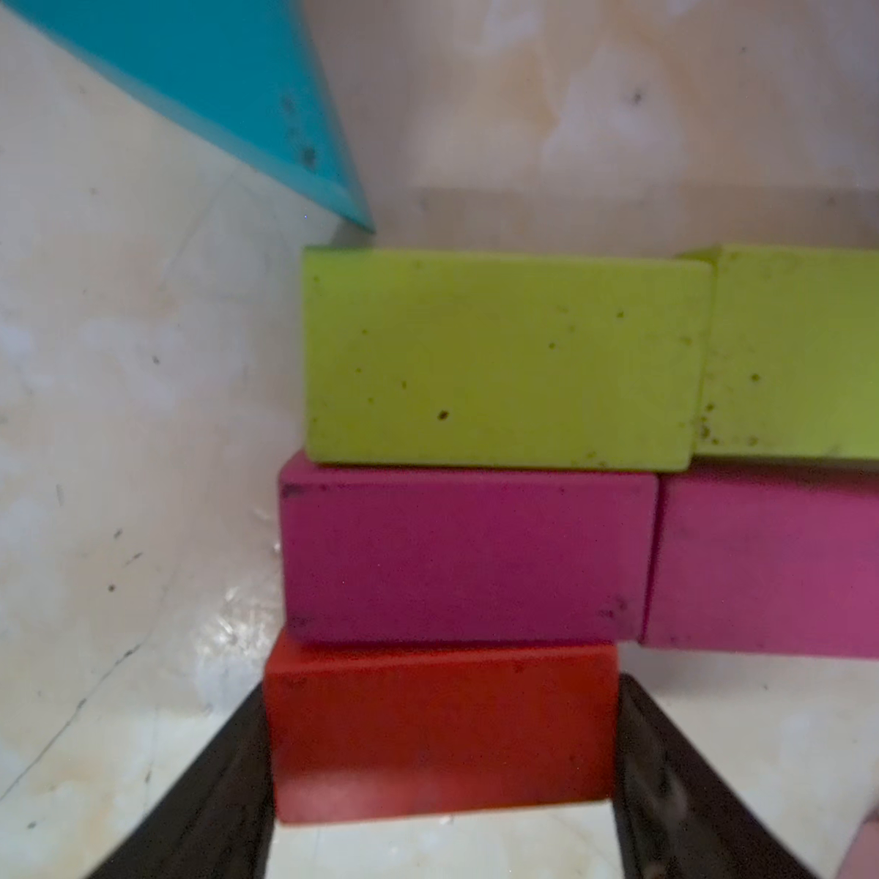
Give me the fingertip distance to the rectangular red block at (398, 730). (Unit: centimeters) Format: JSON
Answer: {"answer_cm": 1.3}
